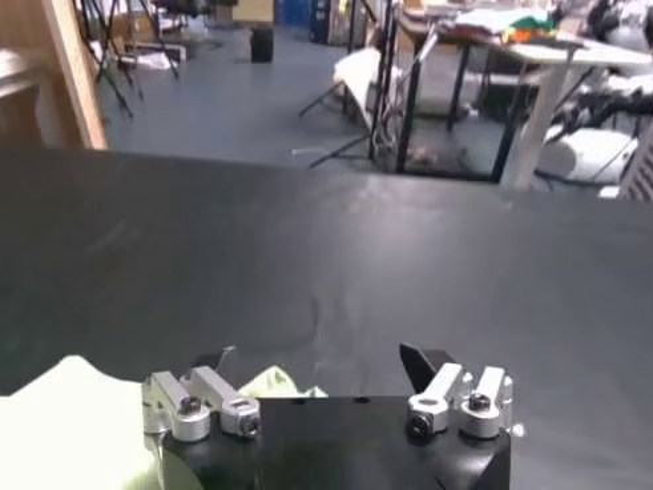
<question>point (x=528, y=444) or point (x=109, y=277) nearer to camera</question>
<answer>Point (x=528, y=444).</answer>
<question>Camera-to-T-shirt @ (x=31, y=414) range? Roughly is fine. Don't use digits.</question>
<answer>Twenty-one centimetres.</answer>
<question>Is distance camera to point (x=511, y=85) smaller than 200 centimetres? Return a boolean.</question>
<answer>False</answer>
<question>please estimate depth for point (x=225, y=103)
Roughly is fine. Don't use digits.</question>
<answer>Three hundred forty-six centimetres.</answer>
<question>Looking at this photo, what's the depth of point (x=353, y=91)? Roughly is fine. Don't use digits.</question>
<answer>Two hundred ninety-six centimetres.</answer>
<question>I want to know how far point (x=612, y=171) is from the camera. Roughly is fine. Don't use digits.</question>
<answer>Two hundred thirty-three centimetres.</answer>
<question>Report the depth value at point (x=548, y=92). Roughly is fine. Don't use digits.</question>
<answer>One hundred thirty-seven centimetres.</answer>
